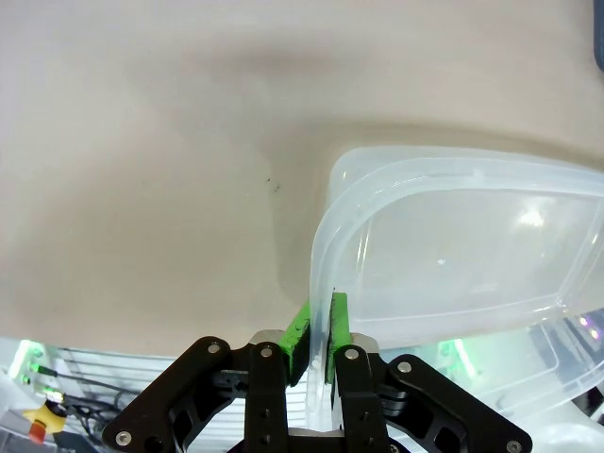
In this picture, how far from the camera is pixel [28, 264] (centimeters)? 20.8cm.
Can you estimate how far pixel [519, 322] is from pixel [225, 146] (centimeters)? 30.2cm.
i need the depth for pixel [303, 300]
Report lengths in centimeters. 24.9cm.
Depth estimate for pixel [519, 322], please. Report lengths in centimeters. 27.7cm.
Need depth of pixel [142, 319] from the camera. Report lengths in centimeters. 24.3cm.
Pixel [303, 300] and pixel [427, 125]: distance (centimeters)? 14.9cm.
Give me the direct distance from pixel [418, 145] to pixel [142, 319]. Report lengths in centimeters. 23.6cm.
